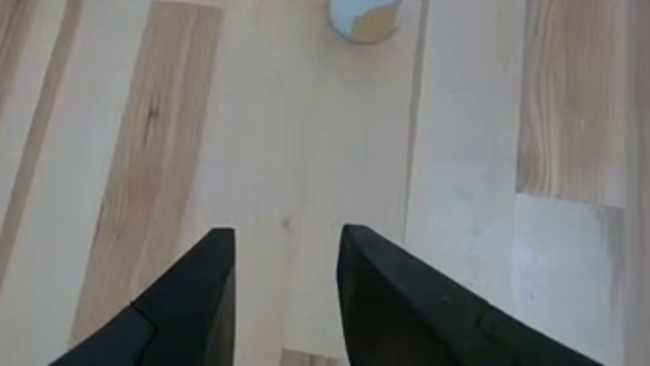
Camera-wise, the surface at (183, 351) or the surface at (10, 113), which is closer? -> surface at (183, 351)
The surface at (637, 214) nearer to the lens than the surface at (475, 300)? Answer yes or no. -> no
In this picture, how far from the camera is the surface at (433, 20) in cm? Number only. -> 29.8
